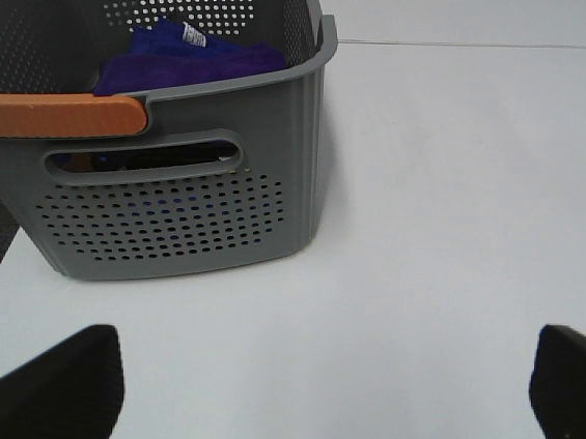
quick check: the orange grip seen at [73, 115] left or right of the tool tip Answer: left
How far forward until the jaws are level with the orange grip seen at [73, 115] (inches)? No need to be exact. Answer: 7
